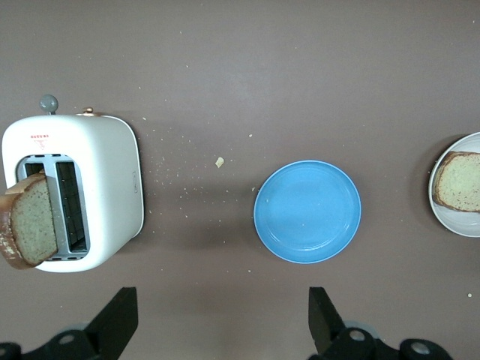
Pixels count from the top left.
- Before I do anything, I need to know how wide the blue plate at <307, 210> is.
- around 19.7 cm
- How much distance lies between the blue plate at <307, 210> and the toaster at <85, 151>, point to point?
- around 38.6 cm
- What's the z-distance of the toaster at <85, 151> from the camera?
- around 38.3 cm
